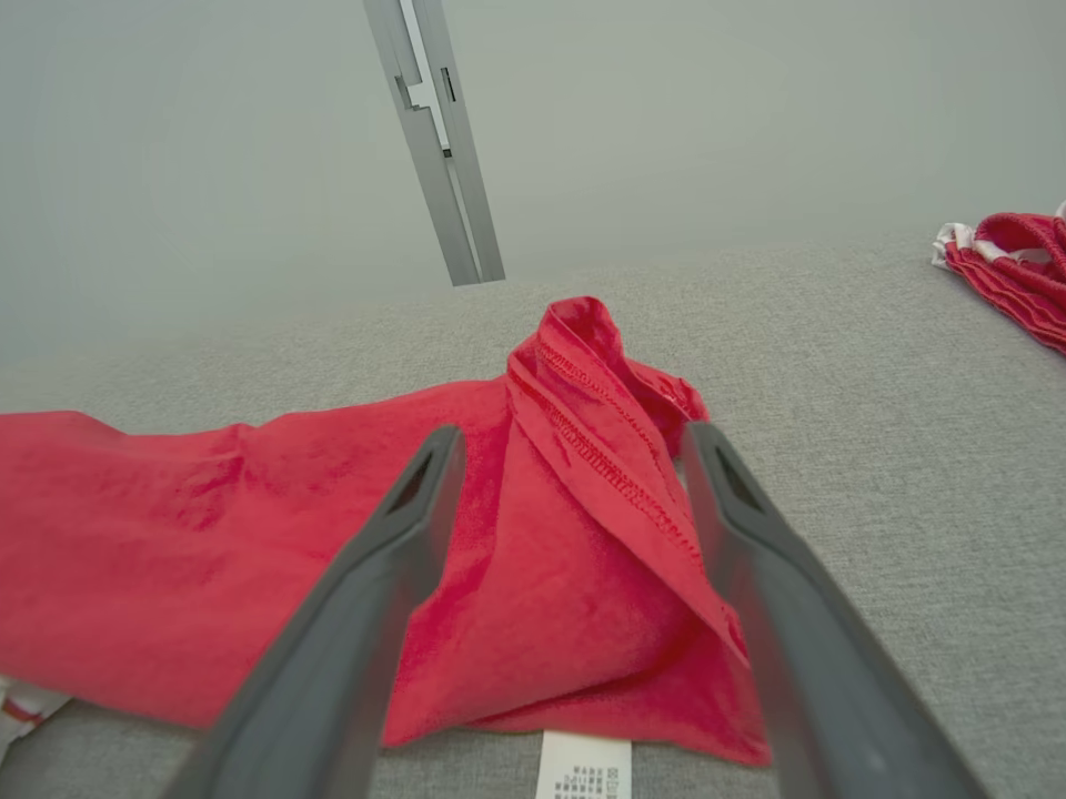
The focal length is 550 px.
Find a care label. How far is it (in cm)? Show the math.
Location: (585, 764)
Opposite edges: (540, 764), (630, 764)
Size in the image = 630 − 540 = 90 px
Real size ≈ 2.5 cm
Distance from the camera = focal length × real size / size in the image = 550 × 2.5 / 90 = 15.3 cm
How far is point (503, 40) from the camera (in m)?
0.592
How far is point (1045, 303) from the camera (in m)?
0.267
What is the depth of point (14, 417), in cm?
22.4
